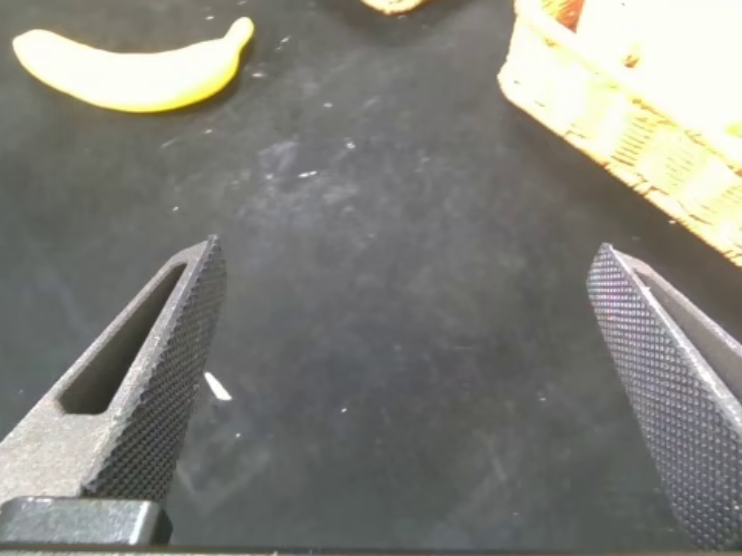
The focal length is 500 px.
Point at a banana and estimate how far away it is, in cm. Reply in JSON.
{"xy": [132, 70], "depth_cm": 35.3}
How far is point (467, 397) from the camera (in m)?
0.272
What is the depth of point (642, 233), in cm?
29.9
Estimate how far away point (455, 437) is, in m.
0.265
